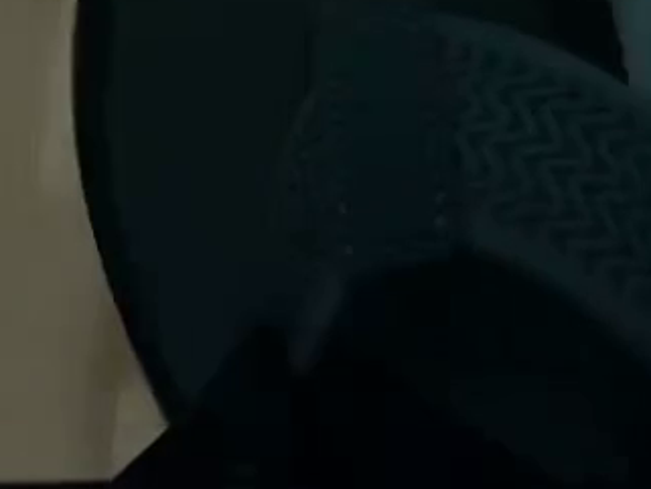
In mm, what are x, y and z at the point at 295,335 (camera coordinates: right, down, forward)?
(-5, 14, 98)

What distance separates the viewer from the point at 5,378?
0.261m

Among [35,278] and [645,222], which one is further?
[35,278]

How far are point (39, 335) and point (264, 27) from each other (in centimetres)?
19.6

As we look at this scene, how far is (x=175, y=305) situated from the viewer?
127 millimetres

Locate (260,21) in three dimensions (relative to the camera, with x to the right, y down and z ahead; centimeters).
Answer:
(-1.3, -4.3, 12.5)

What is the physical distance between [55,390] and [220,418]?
22.5 centimetres

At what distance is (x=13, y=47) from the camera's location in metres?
0.275

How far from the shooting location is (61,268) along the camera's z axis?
270 mm

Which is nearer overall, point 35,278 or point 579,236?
point 579,236

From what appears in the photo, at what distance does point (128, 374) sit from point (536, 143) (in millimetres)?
219

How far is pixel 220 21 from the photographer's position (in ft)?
0.408

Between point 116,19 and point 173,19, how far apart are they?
0.035 feet

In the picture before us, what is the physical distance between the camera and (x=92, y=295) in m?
0.272

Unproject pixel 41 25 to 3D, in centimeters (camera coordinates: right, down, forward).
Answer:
(-12.7, -9.8, 27.8)

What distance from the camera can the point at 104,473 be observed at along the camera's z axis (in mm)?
267

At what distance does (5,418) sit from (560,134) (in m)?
0.248

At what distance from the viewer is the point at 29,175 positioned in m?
0.271

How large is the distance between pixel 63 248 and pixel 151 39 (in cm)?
17.4

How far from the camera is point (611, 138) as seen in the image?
0.101 metres
